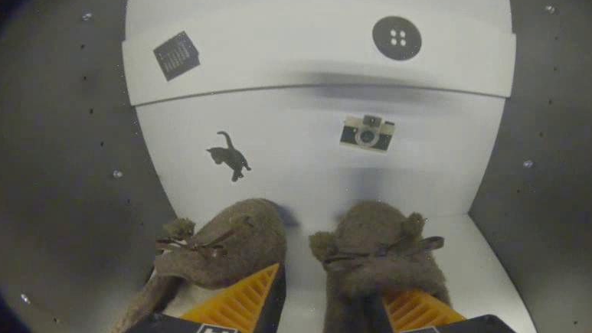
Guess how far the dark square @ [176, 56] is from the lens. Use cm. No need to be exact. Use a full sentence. In camera coordinates, the dark square @ [176, 56] has a depth of 17 cm.
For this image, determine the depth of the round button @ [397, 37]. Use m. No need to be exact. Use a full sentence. The camera sees the round button @ [397, 37] at a depth of 0.15 m.
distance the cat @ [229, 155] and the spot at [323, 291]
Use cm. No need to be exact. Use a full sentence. The direct distance between the cat @ [229, 155] and the spot at [323, 291] works out to 16 cm.
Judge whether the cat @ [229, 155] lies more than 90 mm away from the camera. Yes.
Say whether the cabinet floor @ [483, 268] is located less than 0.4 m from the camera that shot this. Yes.
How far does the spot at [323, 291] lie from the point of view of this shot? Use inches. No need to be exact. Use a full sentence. Seen from the camera, the spot at [323, 291] lies at a depth of 7 in.
